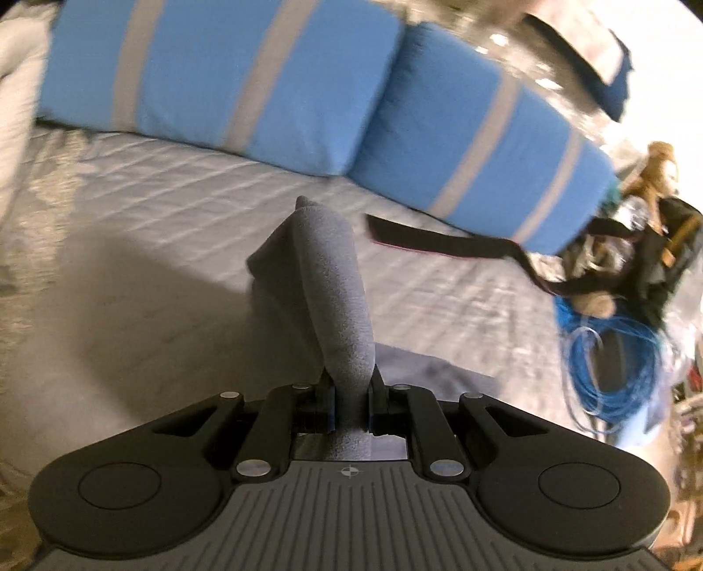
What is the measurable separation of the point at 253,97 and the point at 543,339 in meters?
0.728

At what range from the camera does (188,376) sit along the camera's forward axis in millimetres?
331

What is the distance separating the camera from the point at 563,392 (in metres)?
0.588

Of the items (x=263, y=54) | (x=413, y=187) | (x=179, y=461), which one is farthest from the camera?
(x=413, y=187)

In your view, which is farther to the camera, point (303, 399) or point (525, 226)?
point (525, 226)

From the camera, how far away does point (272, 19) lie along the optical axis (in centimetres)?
32.4

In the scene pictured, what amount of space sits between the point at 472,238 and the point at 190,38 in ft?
2.013

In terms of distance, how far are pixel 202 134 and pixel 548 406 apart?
809mm

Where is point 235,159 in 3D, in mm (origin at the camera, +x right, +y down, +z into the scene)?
(-189, -230, 495)

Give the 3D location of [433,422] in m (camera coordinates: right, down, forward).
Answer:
(0.023, 0.034, 0.081)

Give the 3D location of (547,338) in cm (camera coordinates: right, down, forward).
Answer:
(45.0, 9.6, 63.6)

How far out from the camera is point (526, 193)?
1.871 ft

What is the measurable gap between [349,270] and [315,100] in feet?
1.350

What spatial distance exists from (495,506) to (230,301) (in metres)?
0.391

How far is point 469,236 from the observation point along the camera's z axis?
2.139 ft

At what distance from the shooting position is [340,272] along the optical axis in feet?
0.446

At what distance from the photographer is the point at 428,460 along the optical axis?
0.061 m

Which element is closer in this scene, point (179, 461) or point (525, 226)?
point (179, 461)

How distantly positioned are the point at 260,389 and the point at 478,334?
1.282 feet

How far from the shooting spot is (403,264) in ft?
1.824

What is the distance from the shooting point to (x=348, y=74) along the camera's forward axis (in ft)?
1.364

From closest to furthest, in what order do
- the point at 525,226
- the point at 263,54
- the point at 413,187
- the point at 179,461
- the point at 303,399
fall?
the point at 179,461 → the point at 303,399 → the point at 263,54 → the point at 413,187 → the point at 525,226

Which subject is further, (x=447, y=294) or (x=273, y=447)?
(x=447, y=294)
